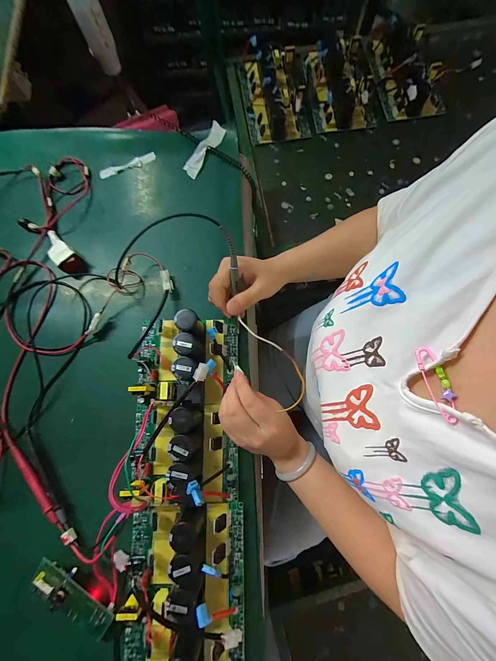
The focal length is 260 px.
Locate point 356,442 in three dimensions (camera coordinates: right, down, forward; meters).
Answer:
(0.105, 0.109, 0.240)

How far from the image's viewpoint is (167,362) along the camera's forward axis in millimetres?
371

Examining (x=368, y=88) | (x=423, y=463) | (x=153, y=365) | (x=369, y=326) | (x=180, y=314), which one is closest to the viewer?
(x=423, y=463)

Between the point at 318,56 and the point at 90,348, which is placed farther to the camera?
the point at 318,56

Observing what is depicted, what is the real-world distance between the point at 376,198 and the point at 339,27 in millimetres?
803

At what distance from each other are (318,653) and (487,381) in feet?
2.280

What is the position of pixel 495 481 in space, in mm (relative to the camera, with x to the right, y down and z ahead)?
(155, 95, 152)

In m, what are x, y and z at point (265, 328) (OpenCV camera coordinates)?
(0.043, -0.001, 0.603)

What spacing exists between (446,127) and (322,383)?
672mm

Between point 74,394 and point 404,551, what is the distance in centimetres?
43.1

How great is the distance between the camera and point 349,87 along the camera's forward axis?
544 mm

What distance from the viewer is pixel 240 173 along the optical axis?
0.452 m

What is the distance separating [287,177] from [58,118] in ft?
3.918

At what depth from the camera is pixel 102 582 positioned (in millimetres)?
305

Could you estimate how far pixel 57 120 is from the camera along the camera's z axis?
116.6 cm

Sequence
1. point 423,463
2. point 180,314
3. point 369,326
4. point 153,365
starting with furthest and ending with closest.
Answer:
1. point 153,365
2. point 180,314
3. point 369,326
4. point 423,463

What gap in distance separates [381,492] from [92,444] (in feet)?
1.144

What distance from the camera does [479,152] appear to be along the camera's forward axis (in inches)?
8.10

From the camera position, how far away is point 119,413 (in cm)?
35.8

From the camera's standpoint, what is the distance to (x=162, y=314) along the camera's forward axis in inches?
15.38

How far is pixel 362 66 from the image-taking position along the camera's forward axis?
2.024ft

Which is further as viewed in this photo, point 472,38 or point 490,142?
point 472,38

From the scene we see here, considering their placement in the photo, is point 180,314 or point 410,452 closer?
point 410,452
